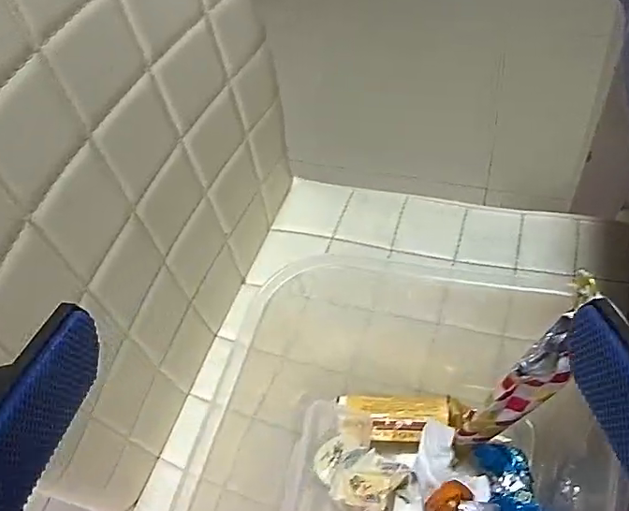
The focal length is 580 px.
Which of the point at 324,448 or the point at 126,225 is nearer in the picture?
the point at 126,225

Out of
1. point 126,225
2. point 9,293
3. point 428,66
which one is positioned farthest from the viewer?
point 428,66

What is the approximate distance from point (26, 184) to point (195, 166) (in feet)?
0.526

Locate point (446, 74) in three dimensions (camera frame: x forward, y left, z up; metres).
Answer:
(1.363, -0.332, 0.446)

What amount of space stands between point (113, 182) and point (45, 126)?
0.069 meters

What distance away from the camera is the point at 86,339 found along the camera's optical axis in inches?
4.25

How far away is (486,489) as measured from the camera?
0.381 meters

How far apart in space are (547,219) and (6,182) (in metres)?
0.482

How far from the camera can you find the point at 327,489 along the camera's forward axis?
0.396 m

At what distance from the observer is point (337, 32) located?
1516 mm

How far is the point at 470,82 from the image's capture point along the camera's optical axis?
1.339 meters

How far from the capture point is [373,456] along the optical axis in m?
0.397

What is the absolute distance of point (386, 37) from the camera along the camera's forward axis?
1.471m

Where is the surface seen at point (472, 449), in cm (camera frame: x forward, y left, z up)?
(39.5, -11.2, -14.5)

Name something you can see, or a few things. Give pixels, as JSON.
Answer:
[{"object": "clear plastic bin", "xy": [231, 498]}]

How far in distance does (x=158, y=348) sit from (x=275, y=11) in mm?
1422

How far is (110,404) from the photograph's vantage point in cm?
37.8

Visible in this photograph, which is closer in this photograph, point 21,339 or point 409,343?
point 21,339
